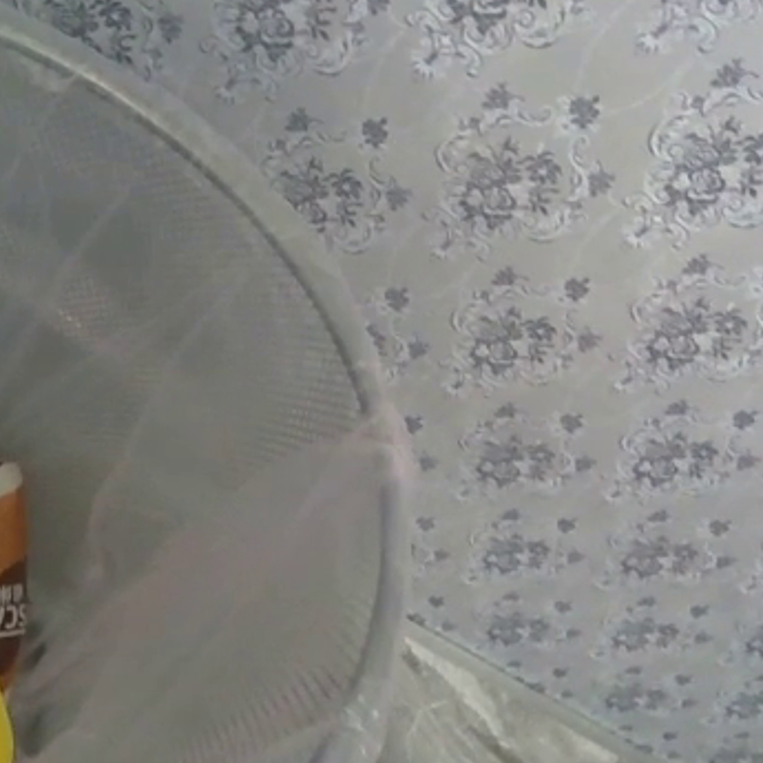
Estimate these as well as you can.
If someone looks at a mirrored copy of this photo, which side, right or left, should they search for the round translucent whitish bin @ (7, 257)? Right
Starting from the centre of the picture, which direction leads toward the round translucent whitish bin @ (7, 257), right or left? Left
